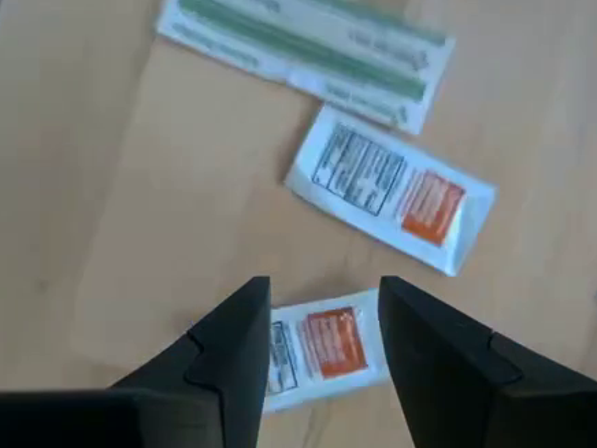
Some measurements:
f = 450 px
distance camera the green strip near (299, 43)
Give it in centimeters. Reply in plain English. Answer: The z-distance from the camera to the green strip near (299, 43) is 13.6 cm.
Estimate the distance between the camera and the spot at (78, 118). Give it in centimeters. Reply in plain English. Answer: The range from the camera to the spot at (78, 118) is 13.2 cm.
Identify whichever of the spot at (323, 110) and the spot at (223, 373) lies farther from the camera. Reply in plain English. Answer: As for the spot at (323, 110) and the spot at (223, 373), the farther away is the spot at (323, 110).
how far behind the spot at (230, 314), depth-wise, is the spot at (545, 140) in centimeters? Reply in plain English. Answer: In this image, the spot at (545, 140) is behind the spot at (230, 314) by roughly 6.0 cm.
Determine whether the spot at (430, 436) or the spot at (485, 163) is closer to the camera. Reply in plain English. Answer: Between the spot at (430, 436) and the spot at (485, 163), the one more in the foreground is the spot at (430, 436).
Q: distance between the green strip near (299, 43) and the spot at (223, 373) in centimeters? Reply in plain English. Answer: The segment joining the green strip near (299, 43) and the spot at (223, 373) has a length of 10.8 cm.
